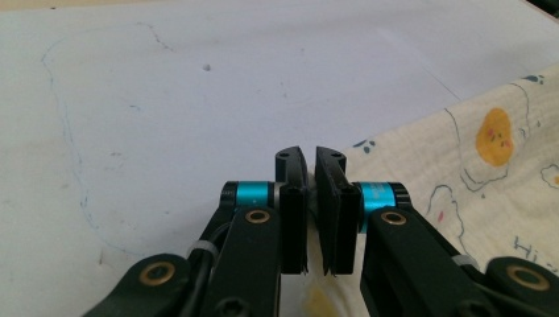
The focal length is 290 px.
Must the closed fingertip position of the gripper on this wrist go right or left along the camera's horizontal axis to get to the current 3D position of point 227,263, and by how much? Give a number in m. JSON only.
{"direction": "left", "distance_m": 0.021}

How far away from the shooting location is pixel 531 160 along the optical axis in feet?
0.669

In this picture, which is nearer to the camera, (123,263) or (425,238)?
(425,238)

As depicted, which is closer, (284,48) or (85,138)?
(85,138)

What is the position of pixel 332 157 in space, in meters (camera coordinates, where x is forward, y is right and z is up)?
(0.099, 0.019, 0.000)

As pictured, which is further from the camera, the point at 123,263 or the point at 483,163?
the point at 483,163

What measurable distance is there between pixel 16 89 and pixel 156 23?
10.6 centimetres

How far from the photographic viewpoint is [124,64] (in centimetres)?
18.9

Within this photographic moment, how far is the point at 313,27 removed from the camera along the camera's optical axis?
27.5 centimetres

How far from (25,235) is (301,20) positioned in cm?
26.5

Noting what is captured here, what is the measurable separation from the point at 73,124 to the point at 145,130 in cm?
3.7

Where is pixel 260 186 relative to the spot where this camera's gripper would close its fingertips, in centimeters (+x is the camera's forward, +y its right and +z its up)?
(-2.7, -1.6, -0.2)

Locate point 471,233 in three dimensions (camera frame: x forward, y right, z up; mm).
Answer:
(165, 112, -44)

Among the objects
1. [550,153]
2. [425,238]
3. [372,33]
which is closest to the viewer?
[425,238]

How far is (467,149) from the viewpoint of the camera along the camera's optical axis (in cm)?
18.7

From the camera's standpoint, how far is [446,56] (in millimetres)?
297

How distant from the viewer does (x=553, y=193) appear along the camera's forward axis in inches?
7.68

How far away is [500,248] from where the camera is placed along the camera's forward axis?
16.2 cm

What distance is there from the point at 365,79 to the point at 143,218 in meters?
0.195

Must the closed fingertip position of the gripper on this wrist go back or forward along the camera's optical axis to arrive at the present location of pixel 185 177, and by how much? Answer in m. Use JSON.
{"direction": "forward", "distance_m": 0.036}

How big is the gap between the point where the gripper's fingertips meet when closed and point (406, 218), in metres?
0.048

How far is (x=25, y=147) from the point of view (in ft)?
0.461

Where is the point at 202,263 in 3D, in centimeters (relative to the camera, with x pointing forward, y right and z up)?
(6.3, -1.7, -2.3)

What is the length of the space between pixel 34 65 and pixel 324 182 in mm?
194

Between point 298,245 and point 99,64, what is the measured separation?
0.182m

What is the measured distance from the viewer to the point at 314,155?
0.573ft

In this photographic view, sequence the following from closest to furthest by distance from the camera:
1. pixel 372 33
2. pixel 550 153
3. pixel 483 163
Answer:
pixel 483 163
pixel 550 153
pixel 372 33
